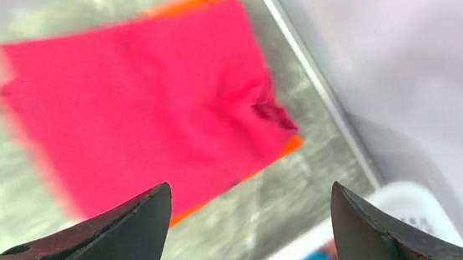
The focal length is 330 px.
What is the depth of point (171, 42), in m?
0.312
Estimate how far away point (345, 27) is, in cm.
31.9
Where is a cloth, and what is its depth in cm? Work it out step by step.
Position in the image: (133, 107)
Edges: (34, 141), (273, 92)
Apparent span = √((273 − 34)² + (141 − 92)²) = 244 px
Actual span ≈ 21.9 cm
Depth = focal length × actual span / apparent span = 330 × 21.9 / 244 = 29.6 cm
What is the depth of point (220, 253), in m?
0.365
